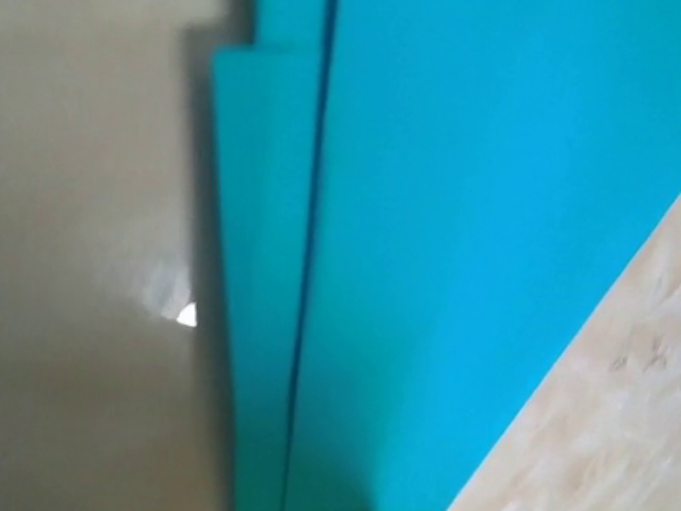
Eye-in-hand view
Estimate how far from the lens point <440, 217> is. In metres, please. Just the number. 0.079
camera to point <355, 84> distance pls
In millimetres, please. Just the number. 68
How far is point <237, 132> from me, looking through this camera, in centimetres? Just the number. 6.2
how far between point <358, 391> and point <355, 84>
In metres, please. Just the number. 0.036
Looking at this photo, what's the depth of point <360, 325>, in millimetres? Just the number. 77
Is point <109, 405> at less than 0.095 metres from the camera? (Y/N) Y
